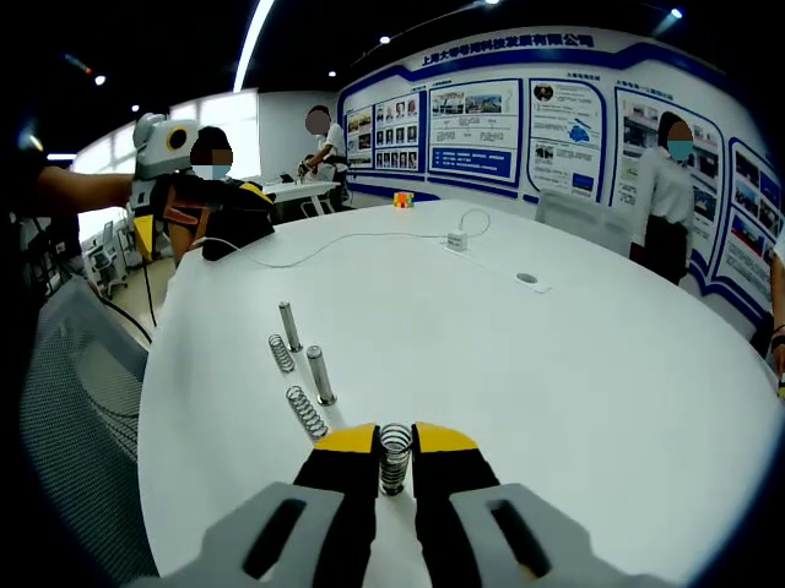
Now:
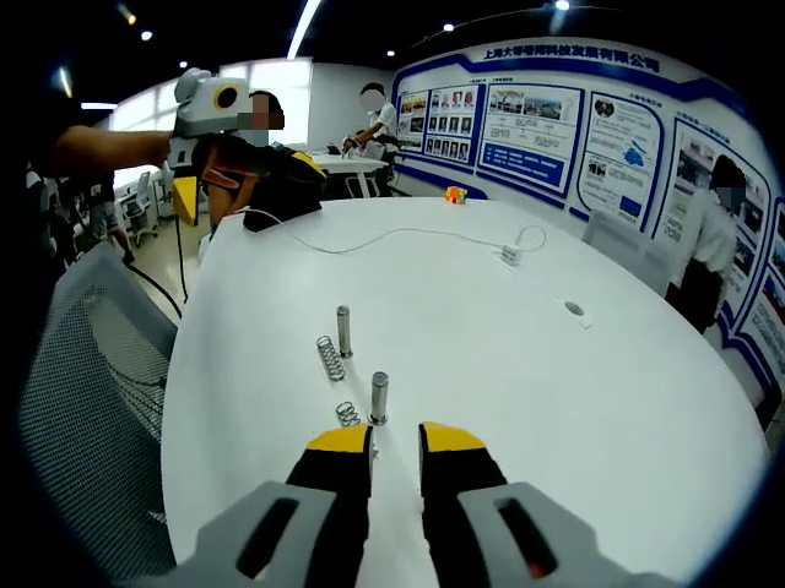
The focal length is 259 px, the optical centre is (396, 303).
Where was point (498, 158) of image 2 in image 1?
[447, 161]
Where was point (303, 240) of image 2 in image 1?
[258, 261]
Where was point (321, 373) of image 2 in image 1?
[276, 368]
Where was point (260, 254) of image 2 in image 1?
[220, 279]
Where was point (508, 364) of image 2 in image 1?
[458, 335]
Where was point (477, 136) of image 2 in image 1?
[424, 142]
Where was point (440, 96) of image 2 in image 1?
[384, 109]
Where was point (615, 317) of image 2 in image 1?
[573, 280]
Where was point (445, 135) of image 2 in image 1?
[393, 147]
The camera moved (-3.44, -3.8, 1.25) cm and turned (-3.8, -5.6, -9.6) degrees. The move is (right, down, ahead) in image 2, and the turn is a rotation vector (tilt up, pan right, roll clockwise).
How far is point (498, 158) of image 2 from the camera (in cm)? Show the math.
Match in image 1: (447, 161)
Lens distortion: too large to triangulate
Depth ≈ 225.5 cm
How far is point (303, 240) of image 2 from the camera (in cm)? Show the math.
Match in image 1: (258, 261)
Lens distortion: too large to triangulate
Depth ≈ 48.9 cm
